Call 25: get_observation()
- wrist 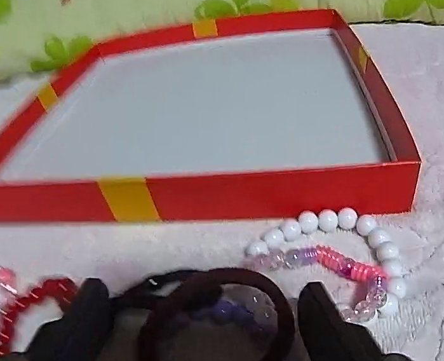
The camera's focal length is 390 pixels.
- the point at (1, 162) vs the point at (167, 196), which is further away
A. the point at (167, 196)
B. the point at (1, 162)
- B
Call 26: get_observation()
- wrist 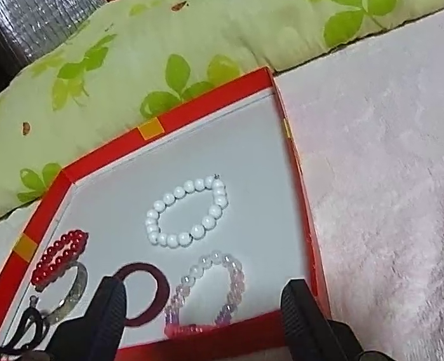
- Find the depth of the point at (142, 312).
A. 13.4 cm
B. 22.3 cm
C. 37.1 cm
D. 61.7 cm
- B
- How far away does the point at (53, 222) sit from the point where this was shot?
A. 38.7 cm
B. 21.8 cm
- A
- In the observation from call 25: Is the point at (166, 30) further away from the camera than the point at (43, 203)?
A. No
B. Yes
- B
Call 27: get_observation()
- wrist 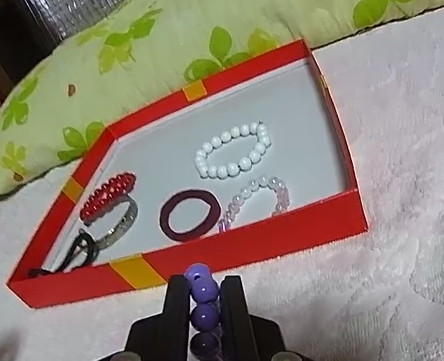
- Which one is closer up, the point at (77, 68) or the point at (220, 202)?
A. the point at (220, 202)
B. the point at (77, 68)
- A
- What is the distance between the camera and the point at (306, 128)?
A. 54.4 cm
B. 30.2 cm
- B
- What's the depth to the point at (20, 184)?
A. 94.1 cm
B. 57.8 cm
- B
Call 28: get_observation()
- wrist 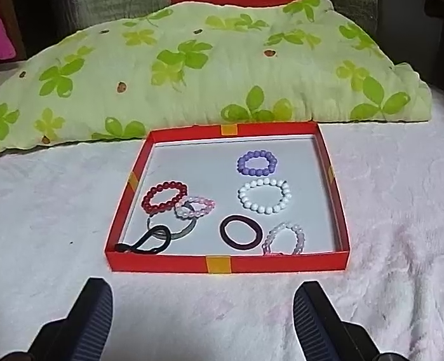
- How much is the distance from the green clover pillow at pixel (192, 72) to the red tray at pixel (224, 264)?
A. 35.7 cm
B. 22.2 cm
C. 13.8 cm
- A
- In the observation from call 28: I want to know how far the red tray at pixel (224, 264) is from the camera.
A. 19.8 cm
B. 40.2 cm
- B
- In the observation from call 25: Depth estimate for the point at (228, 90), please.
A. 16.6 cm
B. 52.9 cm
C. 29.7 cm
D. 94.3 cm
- C
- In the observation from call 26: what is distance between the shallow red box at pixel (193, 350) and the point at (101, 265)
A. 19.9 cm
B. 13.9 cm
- B
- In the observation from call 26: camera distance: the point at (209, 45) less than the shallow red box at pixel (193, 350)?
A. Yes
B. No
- B
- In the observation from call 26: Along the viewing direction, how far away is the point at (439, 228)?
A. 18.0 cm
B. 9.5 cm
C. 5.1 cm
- A
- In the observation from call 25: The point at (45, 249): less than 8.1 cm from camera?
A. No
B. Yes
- A
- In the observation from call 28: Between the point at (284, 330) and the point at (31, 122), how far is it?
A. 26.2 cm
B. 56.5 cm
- B
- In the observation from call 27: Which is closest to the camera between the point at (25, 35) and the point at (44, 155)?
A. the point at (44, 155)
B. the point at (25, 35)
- A
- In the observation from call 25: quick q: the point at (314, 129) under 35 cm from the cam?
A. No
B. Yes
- B
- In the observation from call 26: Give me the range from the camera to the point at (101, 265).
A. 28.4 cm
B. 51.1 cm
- A
